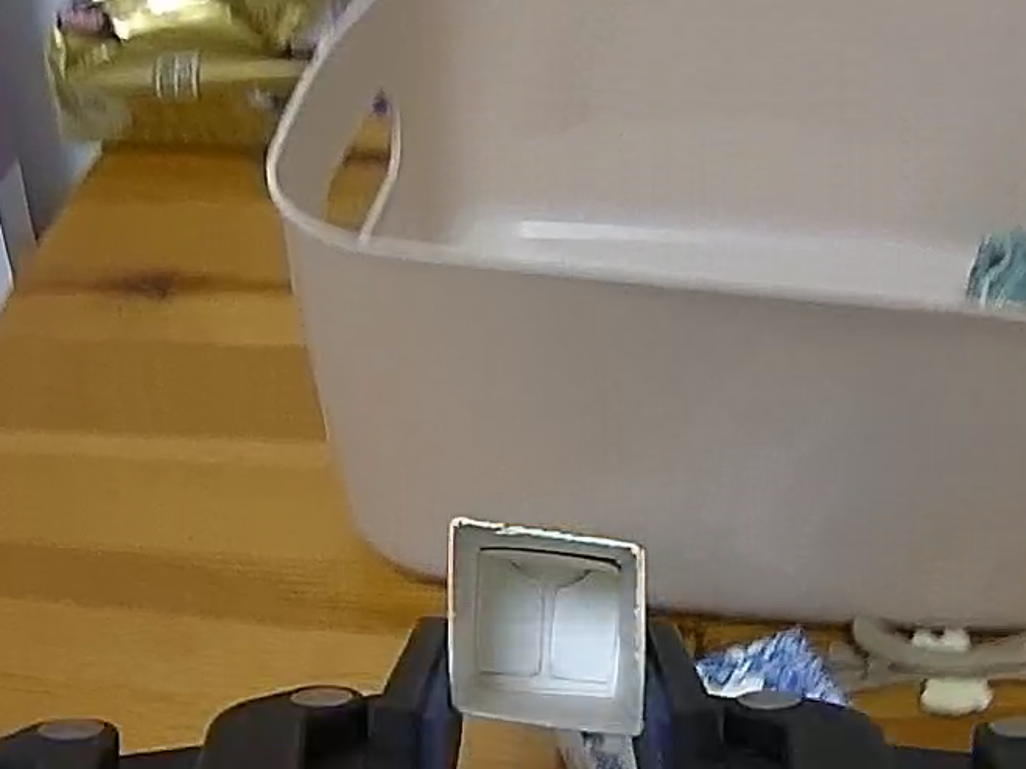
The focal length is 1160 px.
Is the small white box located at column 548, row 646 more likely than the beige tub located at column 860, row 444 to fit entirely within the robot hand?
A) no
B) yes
B
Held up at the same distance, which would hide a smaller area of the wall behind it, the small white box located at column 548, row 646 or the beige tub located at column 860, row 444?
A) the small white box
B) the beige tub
A
